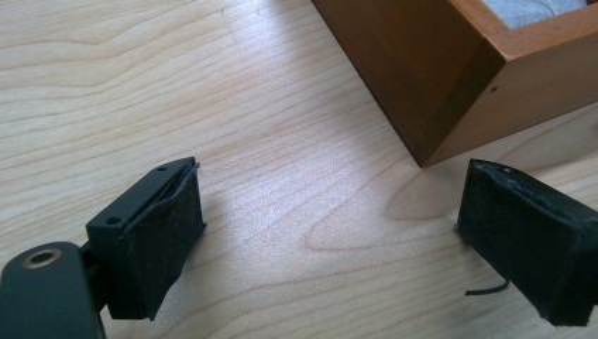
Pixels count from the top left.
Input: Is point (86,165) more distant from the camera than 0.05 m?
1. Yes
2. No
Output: 1. Yes
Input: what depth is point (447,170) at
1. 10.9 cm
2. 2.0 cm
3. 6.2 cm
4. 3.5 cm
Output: 1. 10.9 cm
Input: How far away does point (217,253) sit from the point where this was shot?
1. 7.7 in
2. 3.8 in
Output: 2. 3.8 in
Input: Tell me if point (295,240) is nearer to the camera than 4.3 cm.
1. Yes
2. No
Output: 2. No
